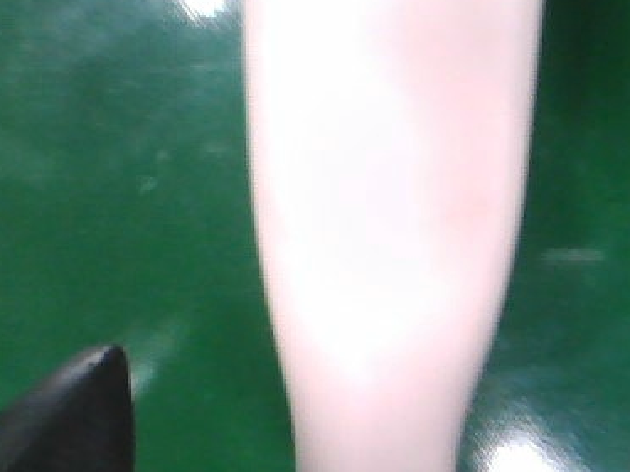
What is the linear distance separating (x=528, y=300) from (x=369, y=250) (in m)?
0.075

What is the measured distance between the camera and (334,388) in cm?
11.8

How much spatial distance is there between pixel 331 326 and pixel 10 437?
0.137 feet

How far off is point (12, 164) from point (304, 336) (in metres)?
0.090

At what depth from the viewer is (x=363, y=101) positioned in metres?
0.106

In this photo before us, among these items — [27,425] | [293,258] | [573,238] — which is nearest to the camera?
[27,425]

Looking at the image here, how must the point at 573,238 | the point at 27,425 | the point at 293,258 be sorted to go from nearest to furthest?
the point at 27,425
the point at 293,258
the point at 573,238

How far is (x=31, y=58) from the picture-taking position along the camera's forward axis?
0.172 meters

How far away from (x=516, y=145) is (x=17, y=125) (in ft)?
0.366

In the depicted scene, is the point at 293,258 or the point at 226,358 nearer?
the point at 293,258

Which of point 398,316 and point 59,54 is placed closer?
point 398,316

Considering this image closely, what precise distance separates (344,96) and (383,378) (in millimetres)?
39

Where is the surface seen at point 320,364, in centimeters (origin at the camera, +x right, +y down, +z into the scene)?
(0.1, 1.8, 11.8)

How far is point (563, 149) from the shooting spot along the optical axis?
0.163m

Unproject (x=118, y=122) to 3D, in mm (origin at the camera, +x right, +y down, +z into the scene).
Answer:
(-40, -23, 173)

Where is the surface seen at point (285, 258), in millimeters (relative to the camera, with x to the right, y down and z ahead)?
(-4, 3, 117)

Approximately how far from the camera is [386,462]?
0.388 feet

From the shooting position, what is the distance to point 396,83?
0.104 meters

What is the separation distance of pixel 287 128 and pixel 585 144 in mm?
77

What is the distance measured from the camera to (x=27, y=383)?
19.5 centimetres

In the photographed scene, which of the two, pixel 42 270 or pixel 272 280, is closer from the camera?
pixel 272 280

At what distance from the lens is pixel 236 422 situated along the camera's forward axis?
0.192 metres

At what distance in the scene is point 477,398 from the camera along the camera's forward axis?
18.4 cm
